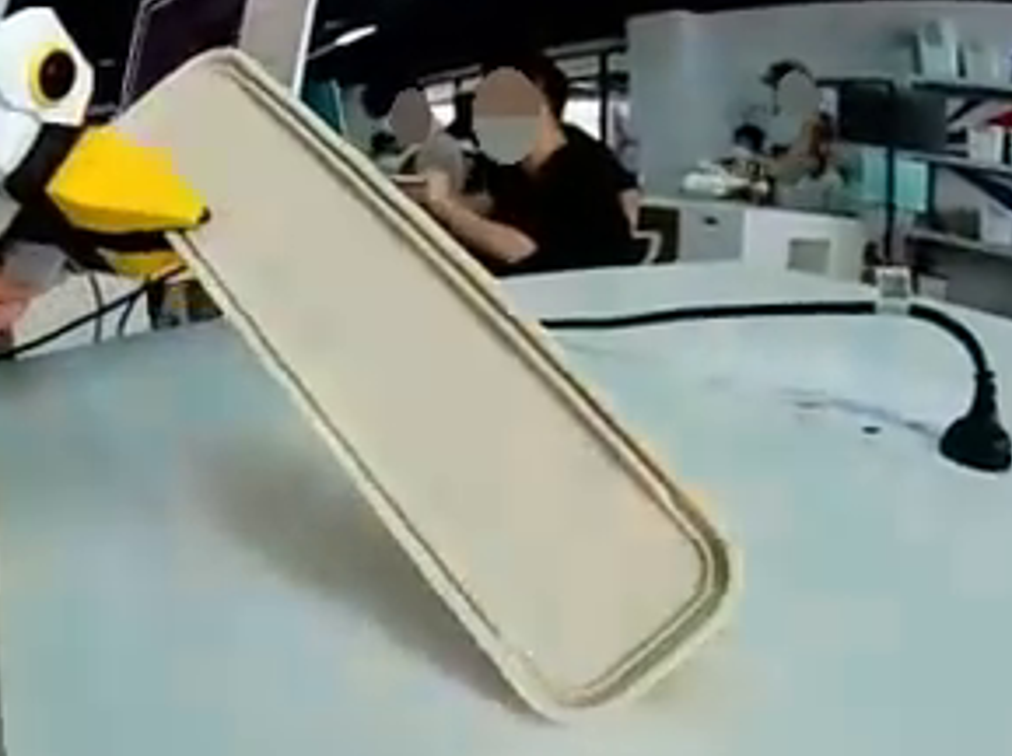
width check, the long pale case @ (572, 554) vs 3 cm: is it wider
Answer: yes
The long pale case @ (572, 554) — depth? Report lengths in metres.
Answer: roughly 0.161 m
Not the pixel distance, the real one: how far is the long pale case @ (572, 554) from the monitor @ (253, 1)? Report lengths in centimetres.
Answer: roughly 62.7 cm
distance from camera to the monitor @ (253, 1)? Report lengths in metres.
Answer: roughly 0.551 m
